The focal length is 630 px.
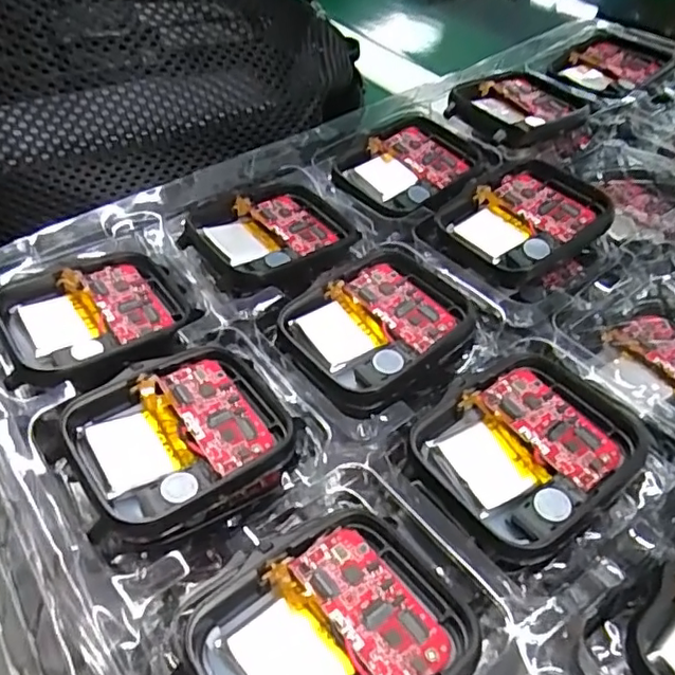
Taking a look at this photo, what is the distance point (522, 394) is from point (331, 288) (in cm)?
5.7

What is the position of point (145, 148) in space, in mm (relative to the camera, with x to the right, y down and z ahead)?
(-82, -80, 269)

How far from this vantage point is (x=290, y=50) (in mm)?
291

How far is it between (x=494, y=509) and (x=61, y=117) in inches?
8.88

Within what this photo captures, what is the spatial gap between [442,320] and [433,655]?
3.22 inches

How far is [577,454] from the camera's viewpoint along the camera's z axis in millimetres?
135

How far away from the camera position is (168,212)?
0.619 ft

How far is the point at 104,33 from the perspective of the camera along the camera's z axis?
9.76 inches

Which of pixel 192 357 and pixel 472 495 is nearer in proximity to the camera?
pixel 472 495

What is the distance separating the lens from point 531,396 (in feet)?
0.474

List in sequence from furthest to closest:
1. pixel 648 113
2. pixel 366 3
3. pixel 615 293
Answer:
pixel 366 3 → pixel 648 113 → pixel 615 293

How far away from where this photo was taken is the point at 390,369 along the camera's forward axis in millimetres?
151

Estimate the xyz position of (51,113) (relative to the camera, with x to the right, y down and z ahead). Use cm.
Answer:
(-11.4, -8.9, 25.1)

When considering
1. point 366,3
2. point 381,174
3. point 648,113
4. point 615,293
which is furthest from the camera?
point 366,3

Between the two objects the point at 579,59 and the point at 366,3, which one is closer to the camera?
the point at 579,59

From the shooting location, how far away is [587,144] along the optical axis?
227 mm

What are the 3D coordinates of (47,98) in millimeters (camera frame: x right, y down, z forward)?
(-114, -94, 248)

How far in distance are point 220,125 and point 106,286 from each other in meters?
0.134

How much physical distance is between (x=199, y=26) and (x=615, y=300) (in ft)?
0.668

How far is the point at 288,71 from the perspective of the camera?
287 mm

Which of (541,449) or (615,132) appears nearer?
(541,449)

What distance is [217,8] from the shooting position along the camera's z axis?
0.270 meters
